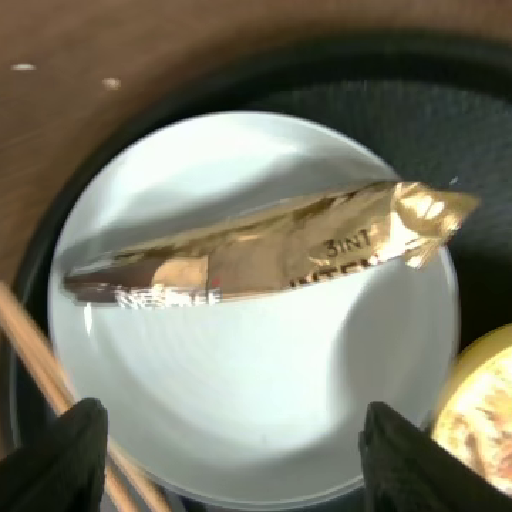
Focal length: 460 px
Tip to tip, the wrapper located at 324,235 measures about 7 inches.
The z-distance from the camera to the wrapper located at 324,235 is 7 inches.
